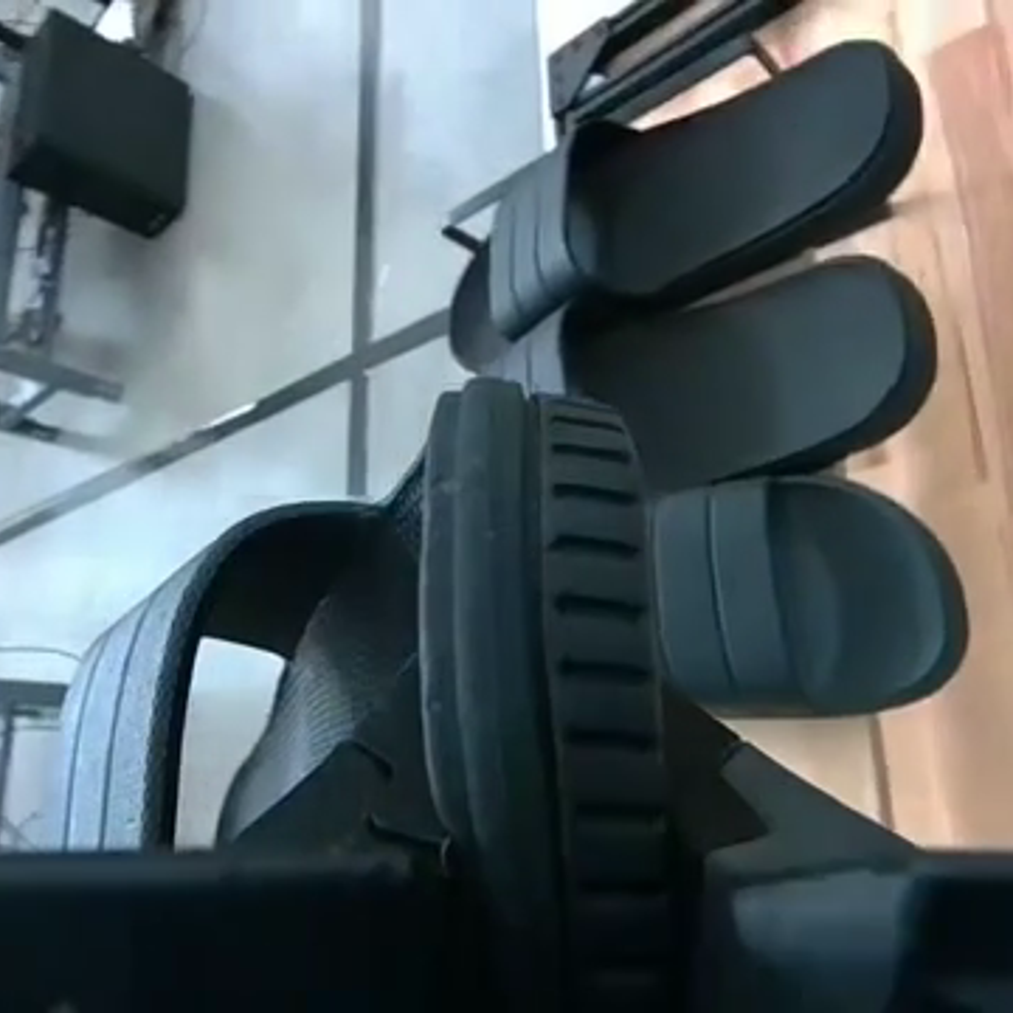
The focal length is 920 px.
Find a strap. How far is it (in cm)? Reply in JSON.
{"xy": [538, 279], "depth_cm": 43.9}
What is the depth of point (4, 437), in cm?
431.1
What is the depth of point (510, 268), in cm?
46.2
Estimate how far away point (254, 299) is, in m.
2.905
